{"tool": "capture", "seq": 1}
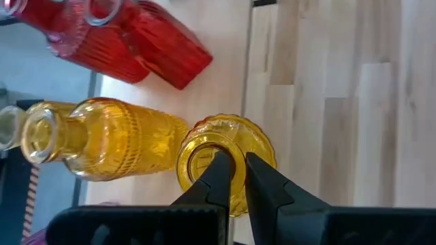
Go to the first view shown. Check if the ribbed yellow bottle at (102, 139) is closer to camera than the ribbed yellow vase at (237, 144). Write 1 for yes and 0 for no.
0
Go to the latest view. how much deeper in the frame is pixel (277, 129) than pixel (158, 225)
Roughly 31.0 centimetres farther from the camera.
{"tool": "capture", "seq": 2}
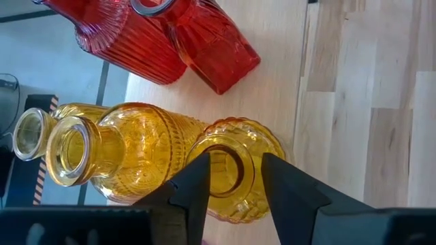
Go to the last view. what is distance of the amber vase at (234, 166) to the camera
10.3 centimetres from the camera.
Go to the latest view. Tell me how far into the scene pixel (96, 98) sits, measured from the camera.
I'd estimate 182.4 centimetres.
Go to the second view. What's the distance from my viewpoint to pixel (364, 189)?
Looks like 28.1 centimetres.
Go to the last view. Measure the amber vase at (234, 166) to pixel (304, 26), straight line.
Roughly 15.6 centimetres.
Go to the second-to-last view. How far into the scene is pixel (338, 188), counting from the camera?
The camera is 30.4 centimetres from pixel (338, 188).
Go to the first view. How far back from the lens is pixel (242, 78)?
It's about 22.0 centimetres away.
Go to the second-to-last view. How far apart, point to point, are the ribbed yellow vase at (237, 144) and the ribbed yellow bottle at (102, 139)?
Estimated: 9.7 centimetres.
